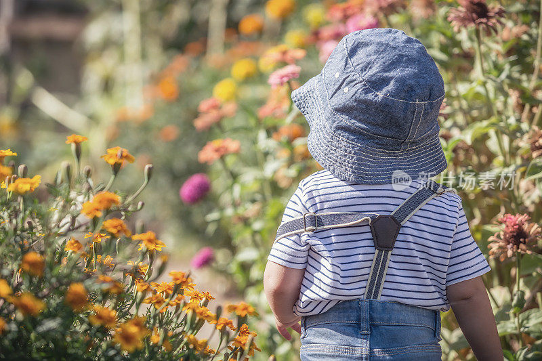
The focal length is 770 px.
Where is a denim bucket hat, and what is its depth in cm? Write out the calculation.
Pixel: (375, 110)
Edge pixels: (371, 30), (379, 183)
Apparent span = sqrt((379 - 371)**2 + (183 - 30)**2) = 153 px
Actual span ~ 22.4 cm
Depth = focal length * actual span / apparent span = 770 * 22.4 / 153 = 112.7 cm
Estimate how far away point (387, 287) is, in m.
1.111
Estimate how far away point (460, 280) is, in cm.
112.9
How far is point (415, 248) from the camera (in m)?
1.118
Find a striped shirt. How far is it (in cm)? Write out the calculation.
Pixel: (353, 247)
Edge pixels: (278, 241), (483, 255)
Apparent span = sqrt((483 - 278)**2 + (255 - 241)**2) = 205 px
Actual span ~ 30.1 cm
Depth = focal length * actual span / apparent span = 770 * 30.1 / 205 = 113.1 cm
